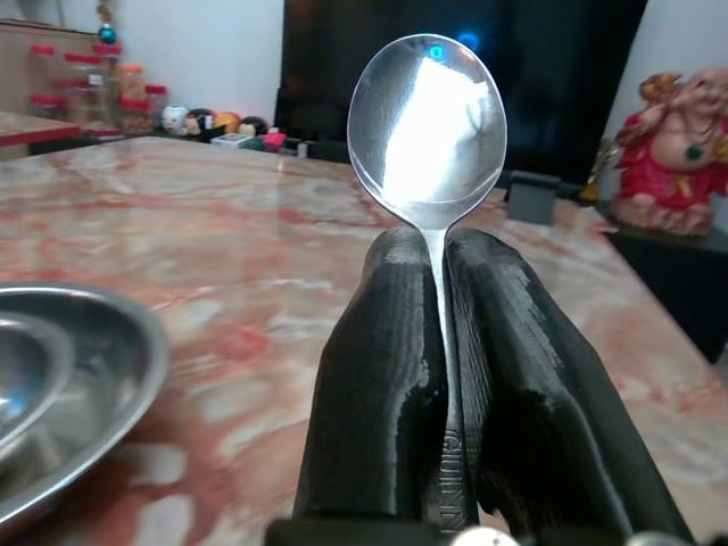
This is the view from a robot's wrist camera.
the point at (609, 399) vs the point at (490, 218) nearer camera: point at (609, 399)
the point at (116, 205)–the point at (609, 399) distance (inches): 23
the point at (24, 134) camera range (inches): 35
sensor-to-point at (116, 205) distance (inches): 22
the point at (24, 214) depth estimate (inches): 19
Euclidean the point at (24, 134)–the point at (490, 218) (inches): 35
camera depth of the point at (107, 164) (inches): 29
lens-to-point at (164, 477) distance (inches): 8
